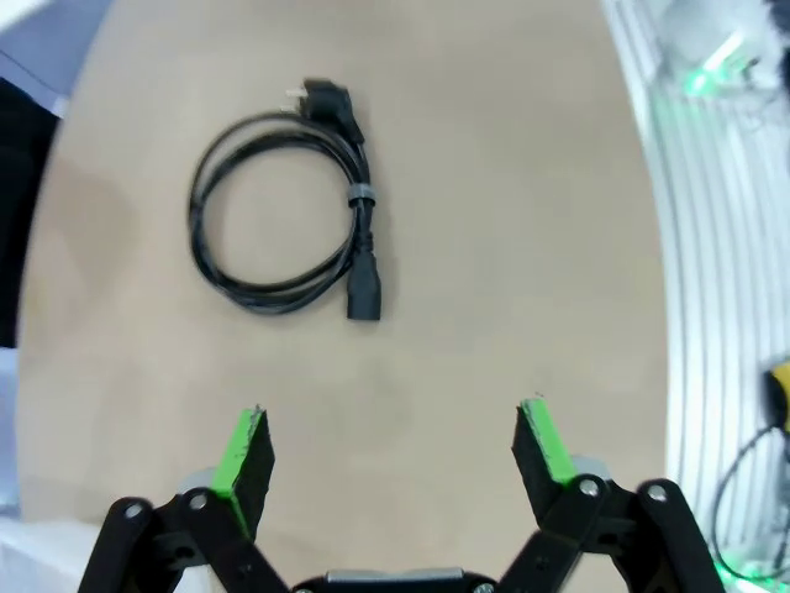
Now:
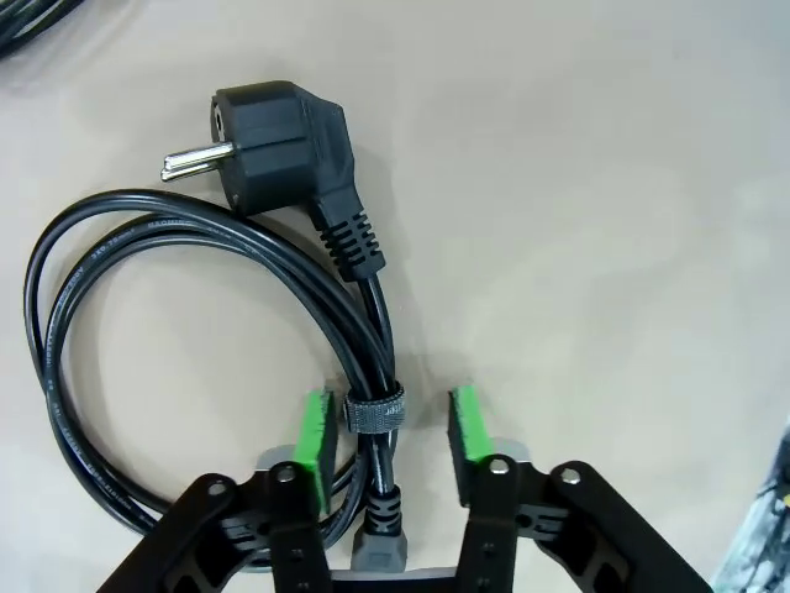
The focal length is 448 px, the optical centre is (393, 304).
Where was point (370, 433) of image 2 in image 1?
[357, 197]
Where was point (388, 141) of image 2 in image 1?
[368, 106]
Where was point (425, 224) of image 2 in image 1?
[384, 132]
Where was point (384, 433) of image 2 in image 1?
[364, 197]
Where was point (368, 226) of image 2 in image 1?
[358, 124]
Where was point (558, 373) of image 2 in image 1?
[456, 190]
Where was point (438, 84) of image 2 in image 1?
[387, 85]
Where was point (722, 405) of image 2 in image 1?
[583, 218]
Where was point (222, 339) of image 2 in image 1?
[295, 184]
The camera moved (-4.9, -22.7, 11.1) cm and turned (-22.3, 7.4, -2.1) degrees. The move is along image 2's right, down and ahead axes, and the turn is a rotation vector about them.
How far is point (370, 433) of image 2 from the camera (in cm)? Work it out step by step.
Match in image 1: (357, 197)
Lens distortion: small
With the camera's turn undone = (357, 197) rotated by (22.3, -7.4, 2.1) degrees = (292, -26)
Parallax in y = -26 - 433 = -459 px
Pixels from centre = -26 - 304 = -330 px
Depth = (focal length × move down - pixels from centre × move ahead) / parallax = (448 × (-22.7) - (-330) × 11.1) / (-459) = (-10169.6 - (-3663)) / (-459) = -6506.6 / (-459) = 14.2 cm
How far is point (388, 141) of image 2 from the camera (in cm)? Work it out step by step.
Match in image 1: (368, 106)
Lens distortion: too large to triangulate
Depth ≈ 13.7 cm
